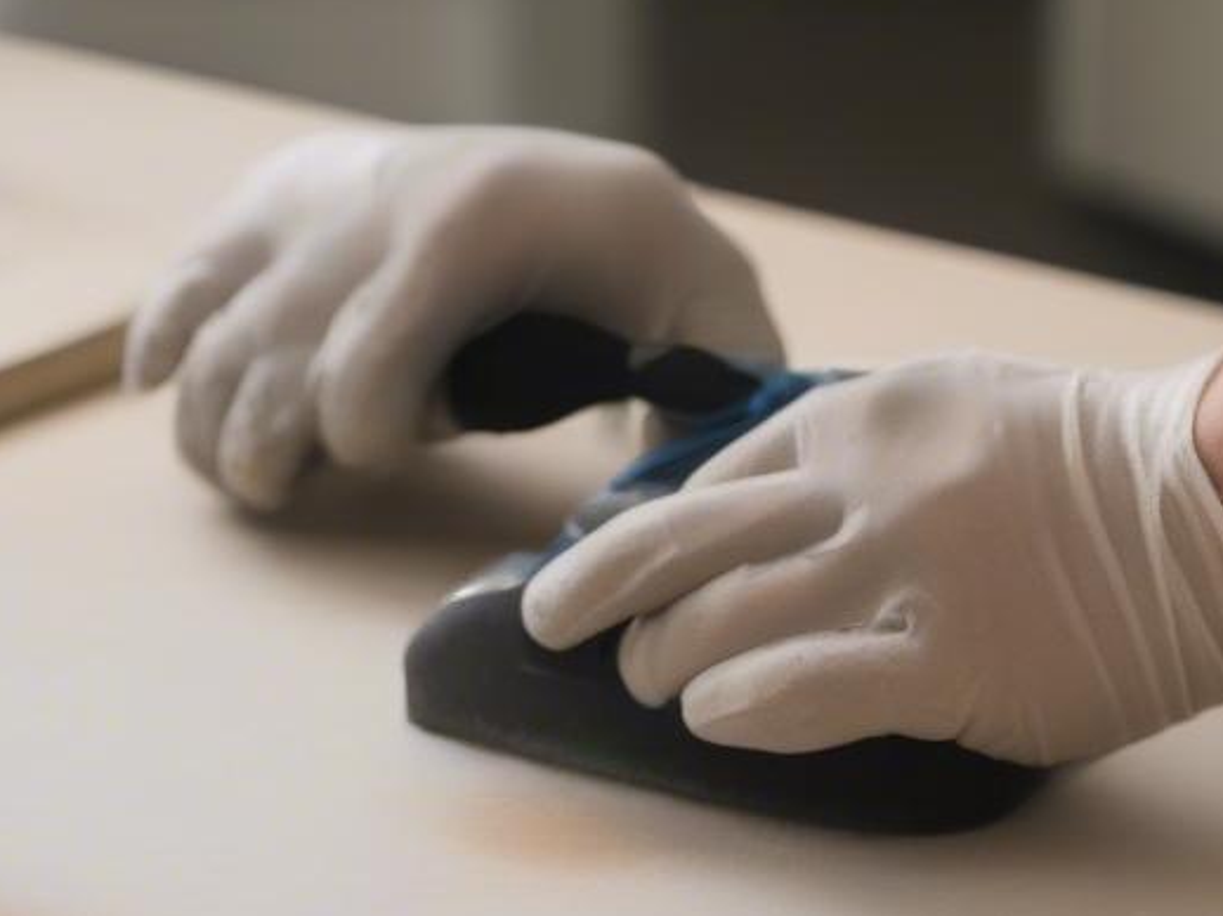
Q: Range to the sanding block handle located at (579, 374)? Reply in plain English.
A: I'd estimate 129.4 centimeters.
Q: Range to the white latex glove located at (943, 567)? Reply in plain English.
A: I'd estimate 114.4 centimeters.
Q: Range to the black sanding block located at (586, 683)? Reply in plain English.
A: I'd estimate 117.1 centimeters.
